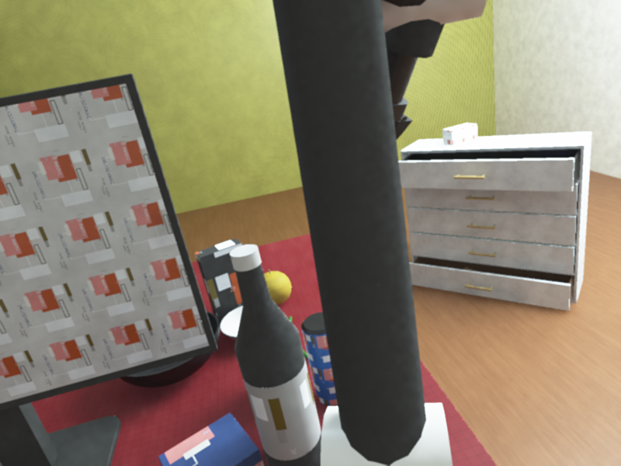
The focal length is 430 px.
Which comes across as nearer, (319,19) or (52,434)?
(319,19)

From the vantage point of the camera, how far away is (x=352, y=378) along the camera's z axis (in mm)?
345

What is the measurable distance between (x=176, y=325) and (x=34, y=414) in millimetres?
247

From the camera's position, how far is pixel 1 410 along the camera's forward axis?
55.9 cm

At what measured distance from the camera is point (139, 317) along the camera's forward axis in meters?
0.557

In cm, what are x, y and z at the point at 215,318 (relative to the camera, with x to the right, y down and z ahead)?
(-17.9, 16.1, 81.4)

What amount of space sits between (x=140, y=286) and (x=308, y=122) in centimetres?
35.2

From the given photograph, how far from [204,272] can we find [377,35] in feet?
2.114

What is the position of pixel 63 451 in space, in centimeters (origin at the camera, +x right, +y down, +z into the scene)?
(-36.4, 32.2, 63.8)

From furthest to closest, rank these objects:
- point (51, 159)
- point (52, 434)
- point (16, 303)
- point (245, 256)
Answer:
1. point (52, 434)
2. point (16, 303)
3. point (51, 159)
4. point (245, 256)

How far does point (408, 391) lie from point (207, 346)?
0.330 meters

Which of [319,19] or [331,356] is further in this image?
[331,356]

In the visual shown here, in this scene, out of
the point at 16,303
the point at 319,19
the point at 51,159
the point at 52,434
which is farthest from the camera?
the point at 52,434

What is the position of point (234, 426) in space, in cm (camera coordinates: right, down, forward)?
(-10.4, 26.2, 58.8)

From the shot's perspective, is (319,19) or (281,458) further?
(281,458)

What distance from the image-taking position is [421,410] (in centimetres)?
36.3

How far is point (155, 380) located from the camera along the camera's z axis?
694mm

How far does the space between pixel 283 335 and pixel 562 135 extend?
1737mm

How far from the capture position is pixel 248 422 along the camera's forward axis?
640 millimetres

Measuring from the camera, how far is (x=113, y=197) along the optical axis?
1.650ft

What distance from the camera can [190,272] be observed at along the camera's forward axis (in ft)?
1.813

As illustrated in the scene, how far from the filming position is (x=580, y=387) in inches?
55.67

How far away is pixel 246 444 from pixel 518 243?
1.638 m
